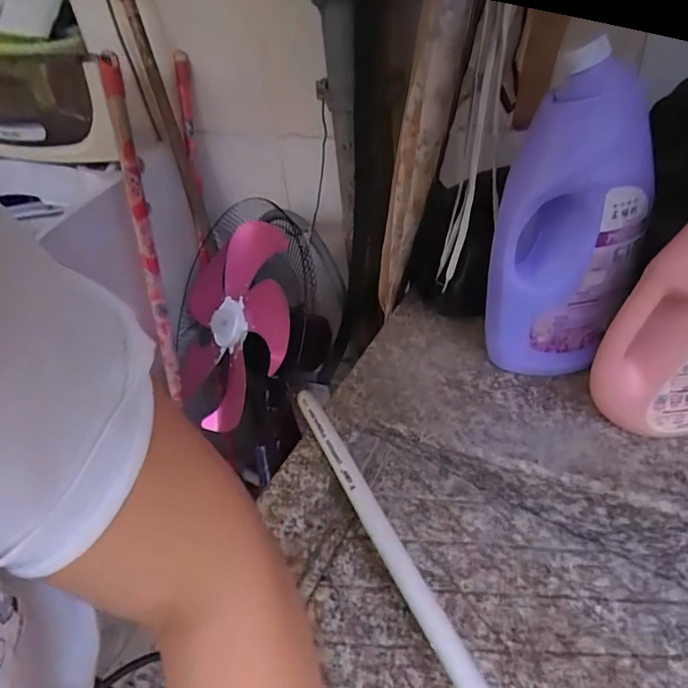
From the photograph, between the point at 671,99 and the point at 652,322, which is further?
the point at 671,99

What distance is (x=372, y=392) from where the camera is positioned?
1.761ft

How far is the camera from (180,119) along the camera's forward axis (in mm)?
896

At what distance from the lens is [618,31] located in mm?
535

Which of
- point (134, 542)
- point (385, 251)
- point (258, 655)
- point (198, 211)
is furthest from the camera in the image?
point (198, 211)

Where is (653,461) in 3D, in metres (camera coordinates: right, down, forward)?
(0.259, 0.098, 0.440)

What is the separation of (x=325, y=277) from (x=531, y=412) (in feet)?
1.42

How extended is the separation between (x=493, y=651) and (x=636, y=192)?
1.228 feet

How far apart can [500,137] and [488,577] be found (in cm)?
49.5

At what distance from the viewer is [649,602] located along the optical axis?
0.44 m

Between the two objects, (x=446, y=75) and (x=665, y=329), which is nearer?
(x=665, y=329)

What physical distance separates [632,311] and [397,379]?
0.742ft

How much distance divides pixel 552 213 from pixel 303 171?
1.845 ft

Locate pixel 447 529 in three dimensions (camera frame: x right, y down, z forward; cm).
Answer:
(9.1, 16.4, 46.3)

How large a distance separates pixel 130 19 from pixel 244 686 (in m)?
0.96

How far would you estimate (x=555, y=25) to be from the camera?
0.48 meters

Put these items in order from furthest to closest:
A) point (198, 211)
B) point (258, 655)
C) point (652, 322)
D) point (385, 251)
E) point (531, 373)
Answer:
point (198, 211)
point (385, 251)
point (531, 373)
point (652, 322)
point (258, 655)

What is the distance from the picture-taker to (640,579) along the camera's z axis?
454 mm

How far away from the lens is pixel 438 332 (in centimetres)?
61.6

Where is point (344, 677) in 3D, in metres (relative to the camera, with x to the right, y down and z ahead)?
(0.000, 0.237, 0.374)

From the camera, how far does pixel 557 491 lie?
456mm

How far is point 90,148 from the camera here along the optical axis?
86.0 centimetres

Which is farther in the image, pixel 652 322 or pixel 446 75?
pixel 446 75
